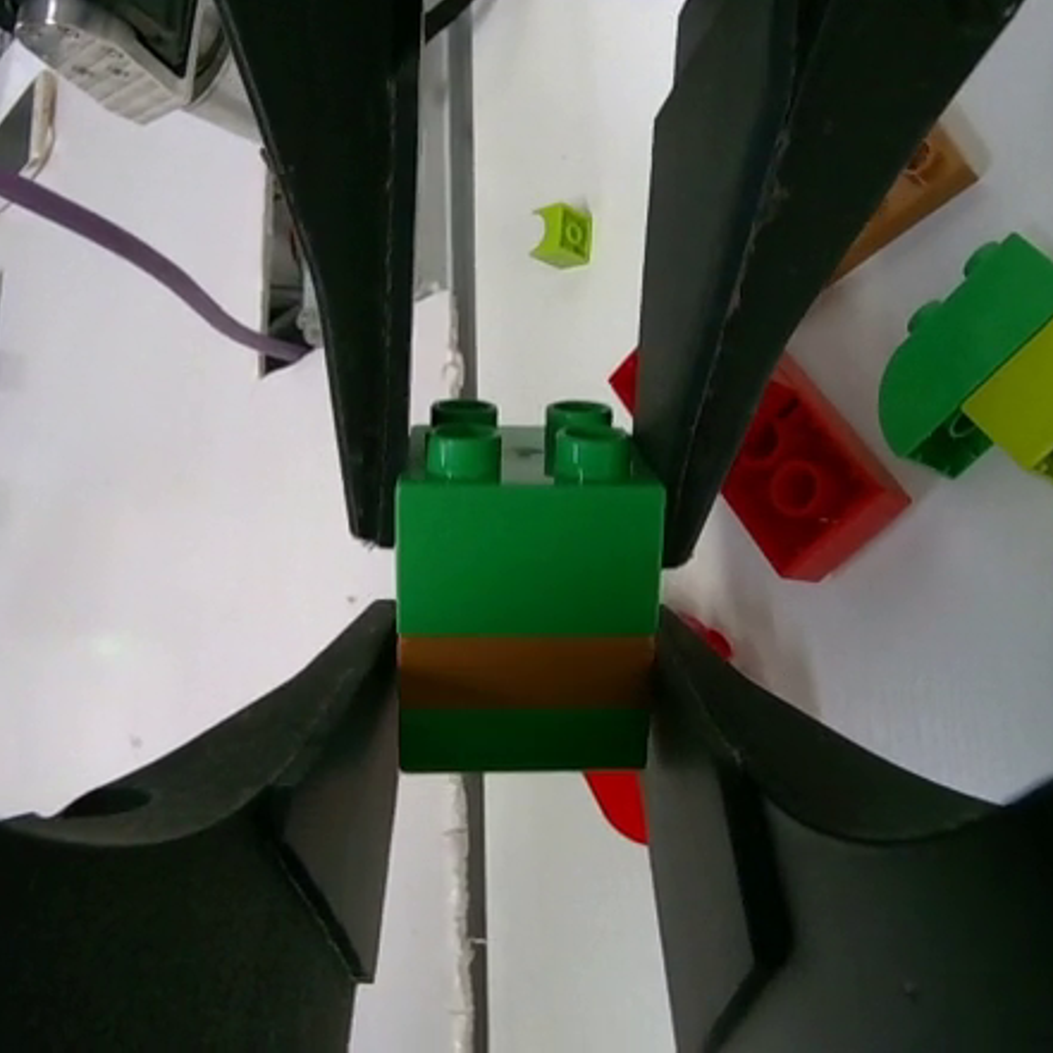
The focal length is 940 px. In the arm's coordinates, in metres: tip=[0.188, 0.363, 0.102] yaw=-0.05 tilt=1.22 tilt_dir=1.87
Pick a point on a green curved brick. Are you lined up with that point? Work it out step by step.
Green curved brick: pixel (963, 335)
Going straight down, the gripper lands at: (844, 652)
Error right in the picture ≈ 0.046 m
Error up in the picture ≈ 0.061 m
Picture right, in the arm's axes = (cos(yaw), sin(yaw)) = (cos(-0.05), sin(-0.05)) = (0.999, -0.050)
Picture up, in the arm's axes = (-sin(yaw), cos(yaw)) = (0.050, 0.999)
Move = error right × picture right + error up × picture up = 0.046 × (0.999, -0.050) + 0.061 × (0.050, 0.999) = (0.049, 0.059) m
New position = tip + move = (0.188, 0.363) + (0.049, 0.059) = (0.237, 0.422) m
Length of the move = √(0.049² + 0.059²) = 0.077 m
Lined up (within 0.02 m)? 0.077 ≥ 0.02, so no
